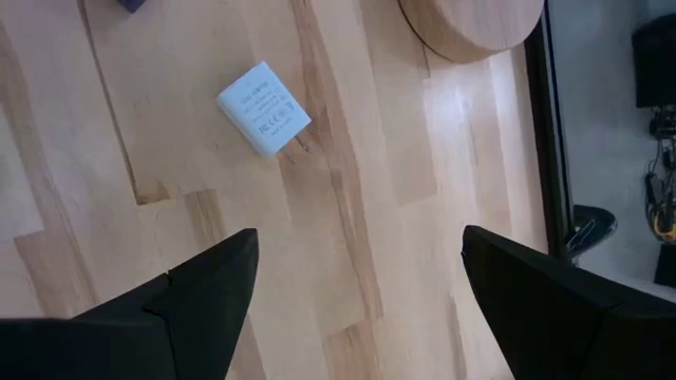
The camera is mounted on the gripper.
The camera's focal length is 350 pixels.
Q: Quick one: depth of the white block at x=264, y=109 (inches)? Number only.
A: 8.0
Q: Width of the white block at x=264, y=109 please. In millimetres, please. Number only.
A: 46
